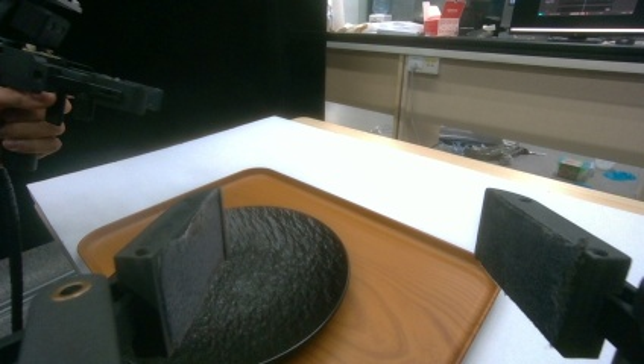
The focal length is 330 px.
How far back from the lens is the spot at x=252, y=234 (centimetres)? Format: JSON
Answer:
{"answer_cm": 36.1}
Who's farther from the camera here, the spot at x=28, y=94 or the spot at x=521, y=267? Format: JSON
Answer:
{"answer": "spot at x=28, y=94"}
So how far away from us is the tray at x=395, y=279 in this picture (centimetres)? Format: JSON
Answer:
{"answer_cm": 31.3}
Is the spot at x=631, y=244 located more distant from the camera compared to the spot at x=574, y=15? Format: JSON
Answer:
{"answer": false}
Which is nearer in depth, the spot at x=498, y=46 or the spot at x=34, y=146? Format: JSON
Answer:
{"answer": "spot at x=34, y=146"}
